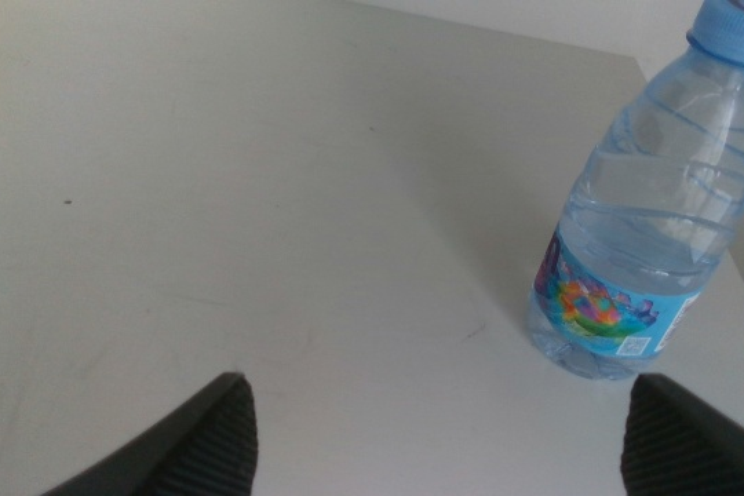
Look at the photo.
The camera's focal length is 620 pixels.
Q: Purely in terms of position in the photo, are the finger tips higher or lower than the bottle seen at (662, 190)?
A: Lower
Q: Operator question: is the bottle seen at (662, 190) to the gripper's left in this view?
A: No
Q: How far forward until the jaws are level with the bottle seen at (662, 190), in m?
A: 0.119
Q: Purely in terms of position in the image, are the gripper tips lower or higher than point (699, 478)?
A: Higher
